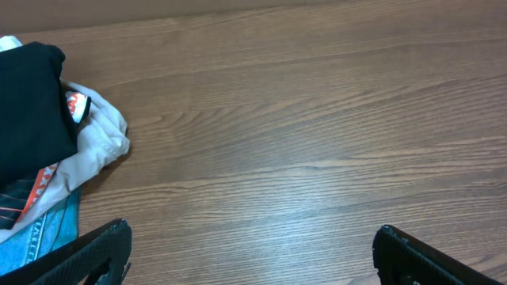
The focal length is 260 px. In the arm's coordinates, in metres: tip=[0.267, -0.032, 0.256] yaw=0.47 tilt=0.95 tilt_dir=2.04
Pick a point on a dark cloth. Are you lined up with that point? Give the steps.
Dark cloth: pixel (37, 127)
Where the gripper would land, going straight down: (251, 267)
Error right in the image ≈ -0.223 m
Error up in the image ≈ 0.122 m
Image right, in the arm's axes = (cos(yaw), sin(yaw)) = (cos(0.47), sin(0.47)) = (0.892, 0.453)
Image up, in the arm's axes = (-sin(yaw), cos(yaw)) = (-0.453, 0.892)
Move = error right × image right + error up × image up = -0.223 × (0.892, 0.453) + 0.122 × (-0.453, 0.892) = (-0.254, 0.008) m
New position = tip + move = (0.267, -0.032) + (-0.254, 0.008) = (0.013, -0.024) m
Length of the move = √((-0.254)² + 0.008²) = 0.254 m
Lined up (within 0.02 m)? 0.254 ≥ 0.02, so no
